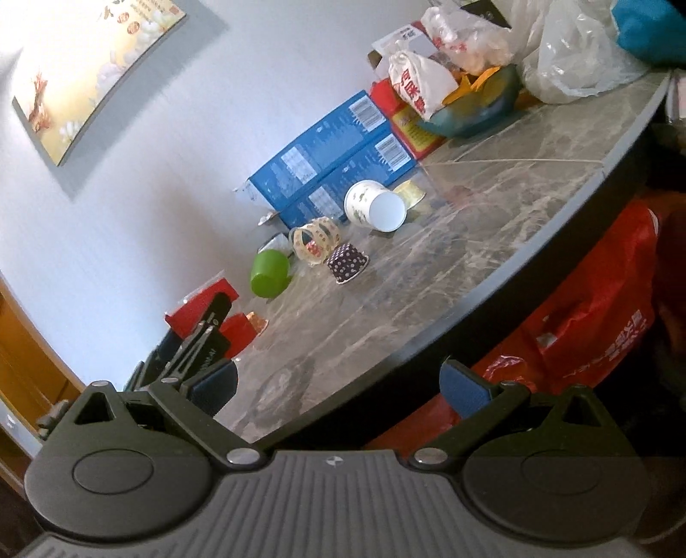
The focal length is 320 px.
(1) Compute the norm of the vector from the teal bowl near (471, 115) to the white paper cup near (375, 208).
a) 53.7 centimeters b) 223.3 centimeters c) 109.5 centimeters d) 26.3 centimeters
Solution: d)
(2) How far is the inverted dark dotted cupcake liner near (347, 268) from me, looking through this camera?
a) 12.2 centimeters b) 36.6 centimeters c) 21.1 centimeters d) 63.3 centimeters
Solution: b)
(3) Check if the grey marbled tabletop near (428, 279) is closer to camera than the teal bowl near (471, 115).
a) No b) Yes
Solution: b)
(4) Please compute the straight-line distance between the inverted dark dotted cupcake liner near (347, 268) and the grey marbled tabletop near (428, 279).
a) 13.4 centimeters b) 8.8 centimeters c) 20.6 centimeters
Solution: a)
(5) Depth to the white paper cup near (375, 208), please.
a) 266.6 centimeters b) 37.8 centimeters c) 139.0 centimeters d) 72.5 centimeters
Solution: b)
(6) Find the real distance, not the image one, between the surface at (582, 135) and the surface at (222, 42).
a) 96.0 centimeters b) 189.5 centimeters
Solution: a)
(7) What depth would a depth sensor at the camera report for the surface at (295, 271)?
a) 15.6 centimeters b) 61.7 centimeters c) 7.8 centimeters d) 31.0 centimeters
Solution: b)
